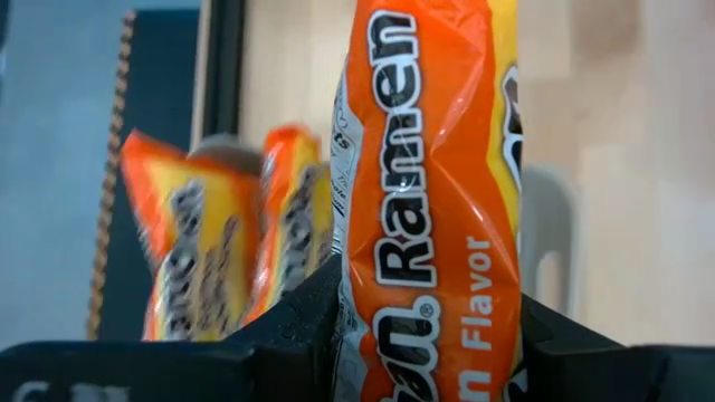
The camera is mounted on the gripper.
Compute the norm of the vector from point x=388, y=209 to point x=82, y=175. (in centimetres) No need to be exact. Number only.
144
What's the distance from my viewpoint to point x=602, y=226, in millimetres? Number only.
238
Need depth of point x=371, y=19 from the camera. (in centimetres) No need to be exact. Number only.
7
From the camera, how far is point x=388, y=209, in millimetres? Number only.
63
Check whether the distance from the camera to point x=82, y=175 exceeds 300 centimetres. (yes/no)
No
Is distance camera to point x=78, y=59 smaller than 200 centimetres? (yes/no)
Yes
